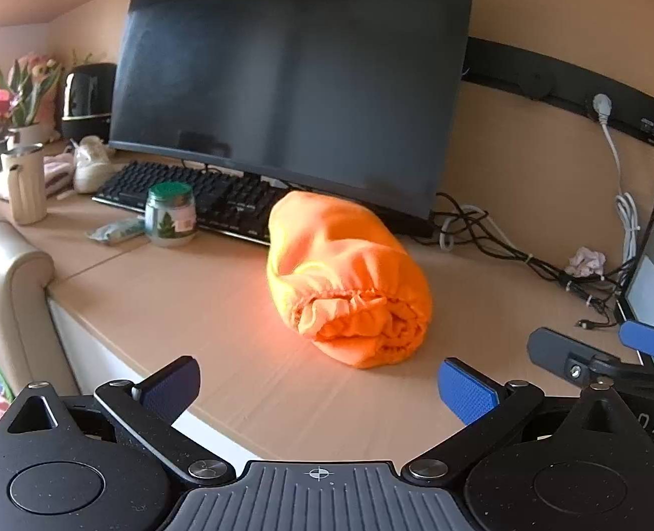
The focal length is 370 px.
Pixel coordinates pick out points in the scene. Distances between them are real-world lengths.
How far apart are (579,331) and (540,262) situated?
0.175 meters

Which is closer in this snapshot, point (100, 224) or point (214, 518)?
point (214, 518)

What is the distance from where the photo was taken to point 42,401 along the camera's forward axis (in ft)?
0.234

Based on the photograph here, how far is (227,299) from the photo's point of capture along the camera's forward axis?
0.419m

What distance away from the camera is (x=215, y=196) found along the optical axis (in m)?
0.587

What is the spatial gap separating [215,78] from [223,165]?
15.3cm

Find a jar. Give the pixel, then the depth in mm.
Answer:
(168, 212), 479 mm

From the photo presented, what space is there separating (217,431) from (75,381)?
1.127 ft

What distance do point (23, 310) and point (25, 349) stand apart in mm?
58

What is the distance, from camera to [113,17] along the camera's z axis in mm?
787

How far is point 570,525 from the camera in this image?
0.038 m

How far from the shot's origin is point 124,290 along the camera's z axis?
40.0 cm

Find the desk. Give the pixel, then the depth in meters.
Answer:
(227, 300), 0.416 meters

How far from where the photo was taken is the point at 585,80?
0.433 meters

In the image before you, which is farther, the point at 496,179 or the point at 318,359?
the point at 496,179

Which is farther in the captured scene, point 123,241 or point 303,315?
point 123,241

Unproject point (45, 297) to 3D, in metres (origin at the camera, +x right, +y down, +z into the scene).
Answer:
(-0.364, 0.042, 0.374)

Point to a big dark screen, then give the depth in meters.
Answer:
[286, 70], 0.494 meters

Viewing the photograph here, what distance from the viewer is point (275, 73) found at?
19.76 inches

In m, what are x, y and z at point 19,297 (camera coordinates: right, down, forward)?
(-0.373, 0.039, 0.331)

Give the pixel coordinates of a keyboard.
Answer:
(197,192)

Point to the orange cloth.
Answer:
[346, 284]
